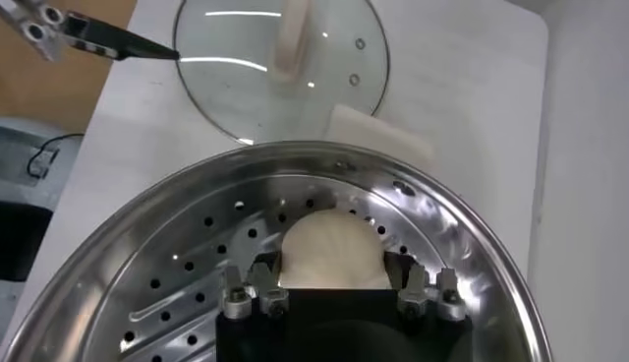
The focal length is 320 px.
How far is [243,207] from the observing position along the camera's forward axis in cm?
25.6

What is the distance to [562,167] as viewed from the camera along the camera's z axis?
44.1 centimetres

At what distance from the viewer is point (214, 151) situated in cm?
38.6

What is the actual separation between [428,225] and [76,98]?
4.050 feet

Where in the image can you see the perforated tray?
[178, 286]

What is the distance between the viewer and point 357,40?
44.0 cm

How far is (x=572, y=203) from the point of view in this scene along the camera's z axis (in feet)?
1.362

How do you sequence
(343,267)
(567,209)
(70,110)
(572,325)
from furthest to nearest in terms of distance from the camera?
(70,110) > (567,209) > (572,325) > (343,267)

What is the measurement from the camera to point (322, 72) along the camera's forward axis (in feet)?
1.393

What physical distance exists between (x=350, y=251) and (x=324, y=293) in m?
0.067

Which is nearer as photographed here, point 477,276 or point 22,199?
point 477,276

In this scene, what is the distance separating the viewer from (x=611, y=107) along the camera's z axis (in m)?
0.398

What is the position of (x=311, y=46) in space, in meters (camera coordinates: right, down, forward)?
(-0.009, -0.180, 0.426)

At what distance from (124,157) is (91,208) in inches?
2.53

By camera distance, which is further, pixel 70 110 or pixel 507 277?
pixel 70 110

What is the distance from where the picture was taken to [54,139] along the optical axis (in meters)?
0.835

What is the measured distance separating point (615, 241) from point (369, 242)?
32.2cm

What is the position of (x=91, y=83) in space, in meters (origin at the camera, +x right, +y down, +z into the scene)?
(-0.757, -0.332, 1.067)
